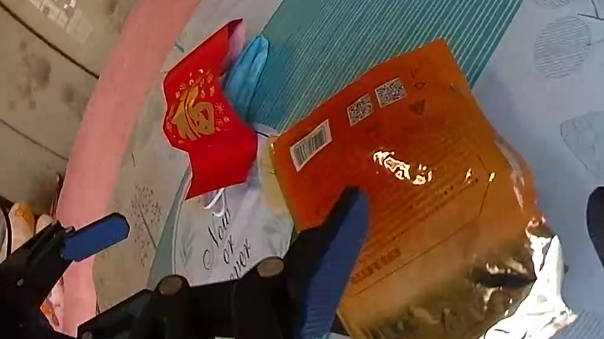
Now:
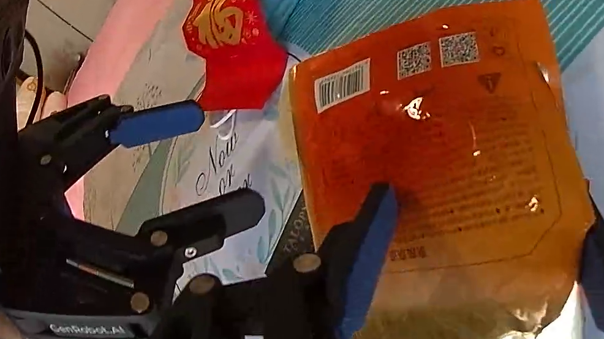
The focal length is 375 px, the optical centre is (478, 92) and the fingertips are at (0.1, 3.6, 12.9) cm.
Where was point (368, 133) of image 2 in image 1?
[338, 172]
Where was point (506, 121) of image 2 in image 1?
[436, 129]
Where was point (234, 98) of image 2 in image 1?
[219, 179]
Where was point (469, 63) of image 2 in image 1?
[400, 99]
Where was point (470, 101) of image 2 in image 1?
[407, 125]
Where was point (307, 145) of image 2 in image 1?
[292, 199]
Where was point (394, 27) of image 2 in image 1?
[340, 92]
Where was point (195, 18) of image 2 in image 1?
[172, 117]
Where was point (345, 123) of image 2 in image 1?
[319, 172]
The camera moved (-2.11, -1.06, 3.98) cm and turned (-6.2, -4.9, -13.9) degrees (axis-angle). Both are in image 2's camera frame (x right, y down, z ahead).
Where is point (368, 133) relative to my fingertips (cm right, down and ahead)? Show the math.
In image 1: (338, 172)
Lens distortion: small
Without the rotation = (338, 172) rotated by (6.2, 4.9, 13.9) degrees = (365, 99)
Disparity in y = 99 - 133 = -34 px
Pixels from centre = 99 - 92 = 7 px
Depth = (focal length × move down - pixels from centre × move ahead) / disparity = (375 × (-1.06) - 7 × 3.98) / (-34) = (-397.5 - 27.86) / (-34) = -425.36 / (-34) = 12.5 cm
Right of the camera = (x - centre x) × depth / focal length = (368 - 478) × 12.5 / 375 = -3.7 cm
Down from the camera = (y - centre y) × depth / focal length = (133 - 92) × 12.5 / 375 = 1.4 cm
From the fingertips = (right, down, depth) - fingertips = (-3.7, 1.4, 12.5) - (0.1, 3.6, 12.9) = (-3.8, -2.2, -0.4) cm
Between the fingers? no
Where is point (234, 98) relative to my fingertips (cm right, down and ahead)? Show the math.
In image 1: (219, 179)
Lens distortion: too large to triangulate
Estimated depth ≈ 20.5 cm
Right of the camera ≈ -15.7 cm
Down from the camera ≈ 0.4 cm
From the fingertips = (right, down, depth) - fingertips = (-15.7, 0.4, 20.5) - (0.1, 3.6, 12.9) = (-15.8, -3.2, 7.6) cm
Between the fingers? no
